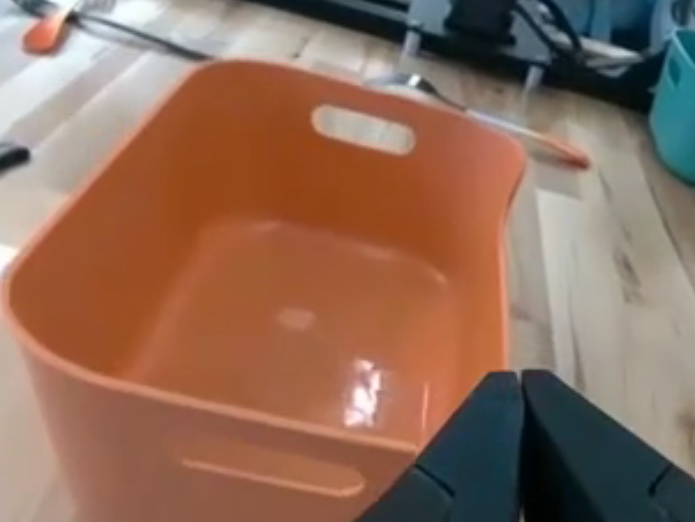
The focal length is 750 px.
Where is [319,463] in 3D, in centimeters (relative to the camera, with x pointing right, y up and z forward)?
(-0.6, -4.8, 17.9)

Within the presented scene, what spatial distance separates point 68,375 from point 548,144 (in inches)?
16.32

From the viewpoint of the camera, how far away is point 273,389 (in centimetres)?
28.4

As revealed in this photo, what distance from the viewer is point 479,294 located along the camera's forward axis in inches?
12.10

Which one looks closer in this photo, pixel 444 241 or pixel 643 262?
pixel 444 241

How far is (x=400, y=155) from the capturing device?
0.344 metres

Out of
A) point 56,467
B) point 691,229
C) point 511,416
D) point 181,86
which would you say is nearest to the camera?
point 511,416

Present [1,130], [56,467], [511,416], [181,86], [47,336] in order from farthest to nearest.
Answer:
1. [1,130]
2. [181,86]
3. [56,467]
4. [47,336]
5. [511,416]

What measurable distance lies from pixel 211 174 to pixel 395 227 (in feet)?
0.287

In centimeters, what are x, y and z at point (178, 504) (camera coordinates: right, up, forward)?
(-4.3, -6.3, 20.1)

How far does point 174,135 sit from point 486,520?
267 millimetres

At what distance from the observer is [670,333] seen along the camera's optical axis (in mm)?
364

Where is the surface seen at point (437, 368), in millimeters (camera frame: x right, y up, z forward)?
(38, -45, 308)

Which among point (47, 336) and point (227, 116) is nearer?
point (47, 336)

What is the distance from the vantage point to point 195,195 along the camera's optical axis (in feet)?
1.094

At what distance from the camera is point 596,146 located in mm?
543

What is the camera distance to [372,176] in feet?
1.152

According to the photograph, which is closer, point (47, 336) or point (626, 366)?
point (47, 336)

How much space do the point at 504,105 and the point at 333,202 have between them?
26.2cm

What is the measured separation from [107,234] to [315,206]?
0.413 feet

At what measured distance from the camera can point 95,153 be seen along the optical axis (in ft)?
1.305

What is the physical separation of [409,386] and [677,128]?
1.103ft

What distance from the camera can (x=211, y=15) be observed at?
591 millimetres
